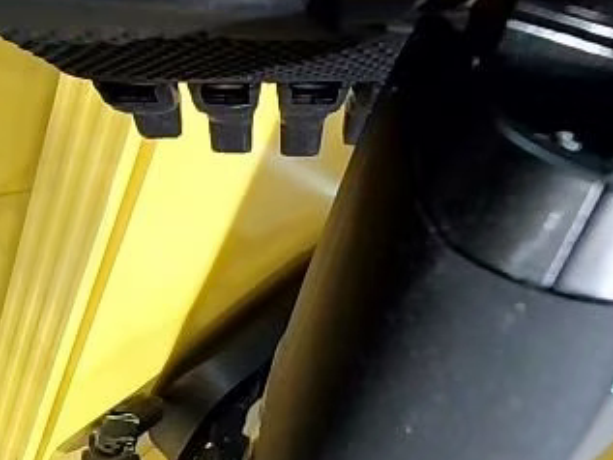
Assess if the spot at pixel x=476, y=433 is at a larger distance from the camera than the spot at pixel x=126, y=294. No
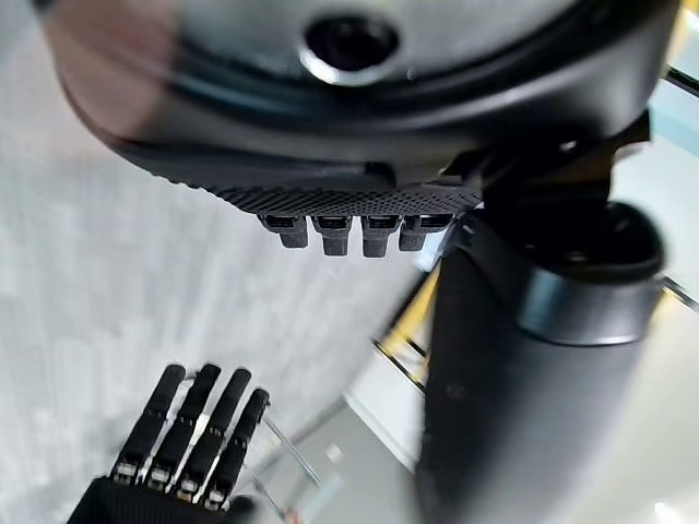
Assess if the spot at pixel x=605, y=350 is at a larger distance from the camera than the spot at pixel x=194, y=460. No
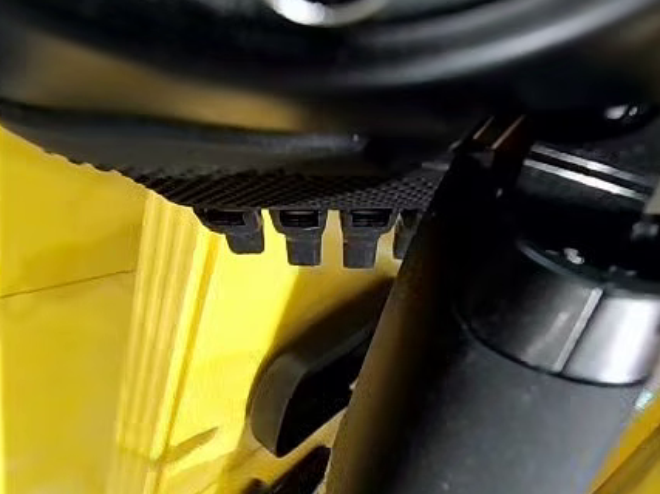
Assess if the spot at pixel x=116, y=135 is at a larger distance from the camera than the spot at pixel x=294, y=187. No
